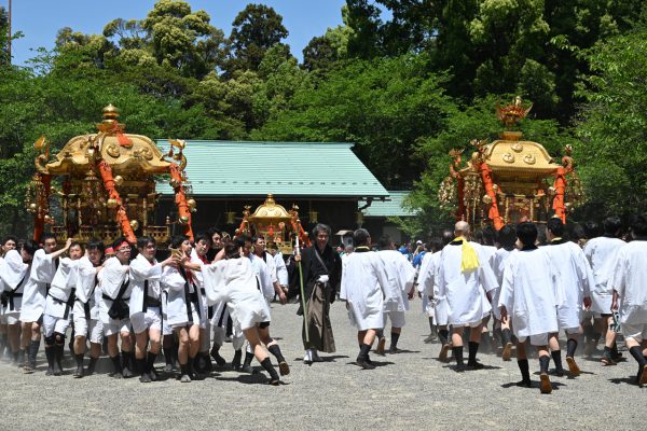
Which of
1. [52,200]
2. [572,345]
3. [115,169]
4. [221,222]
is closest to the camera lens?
[572,345]

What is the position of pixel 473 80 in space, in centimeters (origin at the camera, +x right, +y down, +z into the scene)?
(665, -599, 4081)

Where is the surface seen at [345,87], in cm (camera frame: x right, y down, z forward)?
(95, -552, 3984)

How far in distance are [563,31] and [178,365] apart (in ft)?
107

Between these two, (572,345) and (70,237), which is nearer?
(572,345)

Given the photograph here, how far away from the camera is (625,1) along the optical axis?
39.0 metres

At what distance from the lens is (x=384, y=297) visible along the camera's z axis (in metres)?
12.4

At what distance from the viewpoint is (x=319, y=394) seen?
9.38 metres

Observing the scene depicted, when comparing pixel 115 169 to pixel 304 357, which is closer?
pixel 304 357

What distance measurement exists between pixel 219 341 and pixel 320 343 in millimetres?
1318

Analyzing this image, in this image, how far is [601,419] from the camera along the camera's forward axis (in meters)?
7.84

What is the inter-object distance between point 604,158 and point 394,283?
871 cm

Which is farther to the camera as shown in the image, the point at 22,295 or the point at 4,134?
the point at 4,134

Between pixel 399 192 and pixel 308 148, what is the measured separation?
4.75 meters

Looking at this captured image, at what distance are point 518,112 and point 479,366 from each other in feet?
27.3

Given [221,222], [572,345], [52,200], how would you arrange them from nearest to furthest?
1. [572,345]
2. [52,200]
3. [221,222]

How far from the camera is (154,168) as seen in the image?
14859 mm

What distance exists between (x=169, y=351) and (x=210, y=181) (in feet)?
68.1

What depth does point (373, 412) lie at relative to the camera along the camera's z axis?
838cm

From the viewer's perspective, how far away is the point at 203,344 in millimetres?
11141

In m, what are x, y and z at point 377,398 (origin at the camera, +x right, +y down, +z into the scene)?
(0.54, 1.81, 9.15)

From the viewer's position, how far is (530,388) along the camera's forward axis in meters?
9.45

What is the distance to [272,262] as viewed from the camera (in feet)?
62.3
